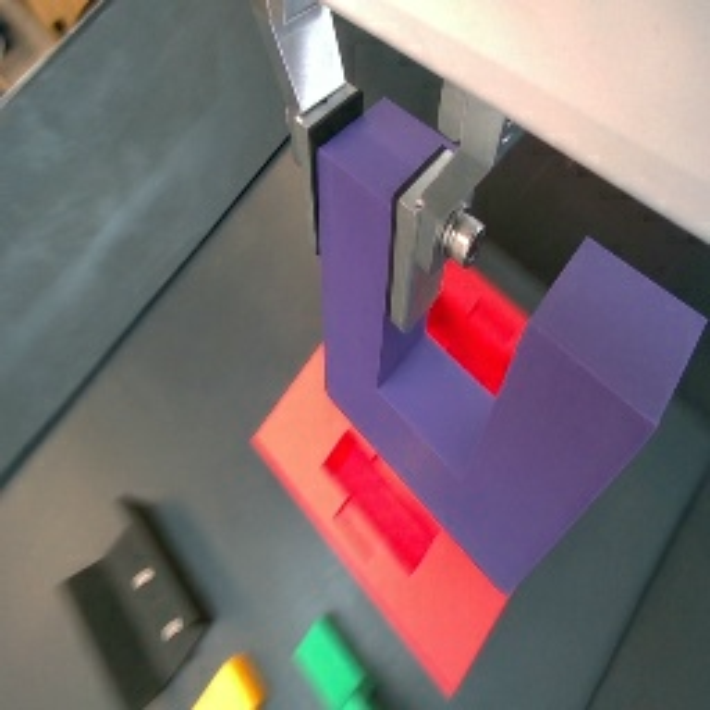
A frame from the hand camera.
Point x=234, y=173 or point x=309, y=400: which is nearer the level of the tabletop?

point x=234, y=173

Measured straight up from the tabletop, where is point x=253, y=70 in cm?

5.4 cm

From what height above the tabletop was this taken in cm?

43.3 cm

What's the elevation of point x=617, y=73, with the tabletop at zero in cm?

38.4 cm

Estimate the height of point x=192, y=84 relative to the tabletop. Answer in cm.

7.8 cm

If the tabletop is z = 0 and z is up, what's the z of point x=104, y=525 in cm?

0.0 cm

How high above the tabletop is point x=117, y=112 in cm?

10.0 cm

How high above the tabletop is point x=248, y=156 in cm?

1.7 cm

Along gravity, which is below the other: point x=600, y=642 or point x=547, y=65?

point x=600, y=642

